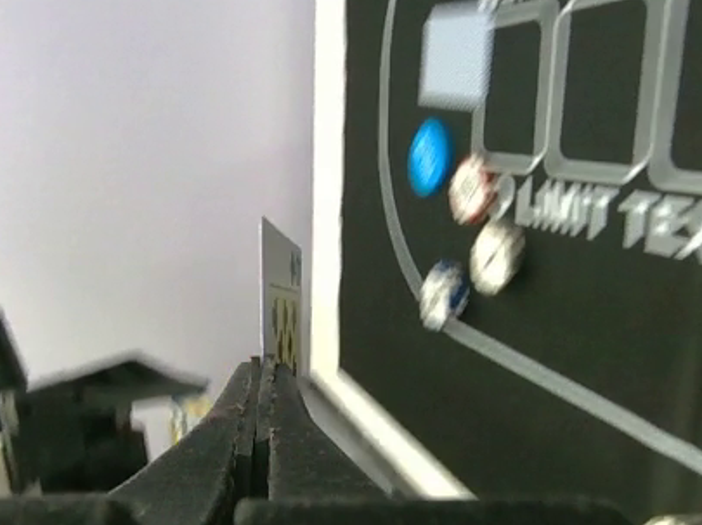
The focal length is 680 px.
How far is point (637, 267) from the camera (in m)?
0.343
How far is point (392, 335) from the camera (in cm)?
62.2
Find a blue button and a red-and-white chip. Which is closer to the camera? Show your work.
Blue button: pixel (430, 153), depth ≈ 52.1 cm
Red-and-white chip: pixel (472, 182), depth ≈ 46.2 cm
Depths: 46.2 < 52.1
Closer to the camera: red-and-white chip
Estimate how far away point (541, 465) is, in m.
0.426
